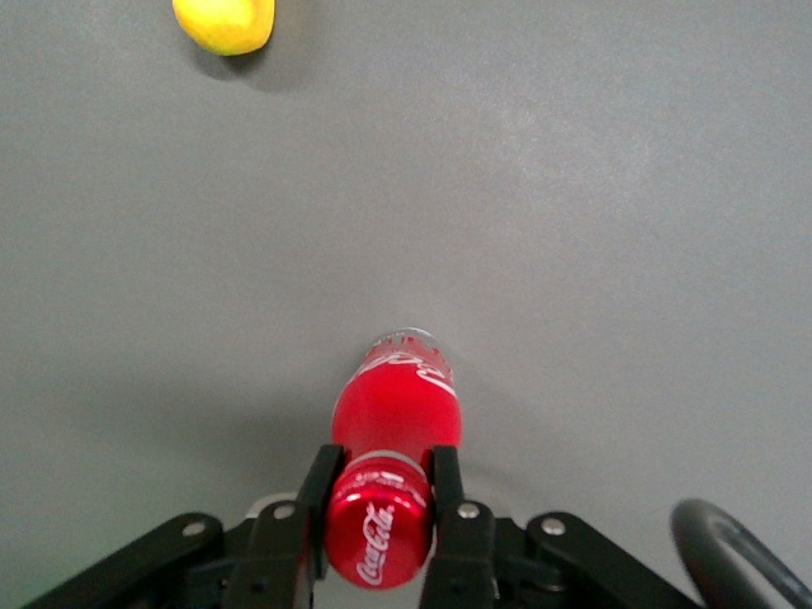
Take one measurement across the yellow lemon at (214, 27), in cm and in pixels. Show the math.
Actual span ≈ 4.5 cm
Edges: (183, 27), (272, 27)
Span in the image = 272 - 183 = 89 px
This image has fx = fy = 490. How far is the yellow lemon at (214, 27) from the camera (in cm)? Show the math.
Depth = focal length × actual span / span in the image = 490 × 4.5 / 89 = 24.8 cm
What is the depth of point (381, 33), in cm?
28.0
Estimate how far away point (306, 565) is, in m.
0.106
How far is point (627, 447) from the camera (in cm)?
30.3
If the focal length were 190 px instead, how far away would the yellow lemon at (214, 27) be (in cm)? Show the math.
Depth = focal length × actual span / span in the image = 190 × 4.5 / 89 = 9.6 cm
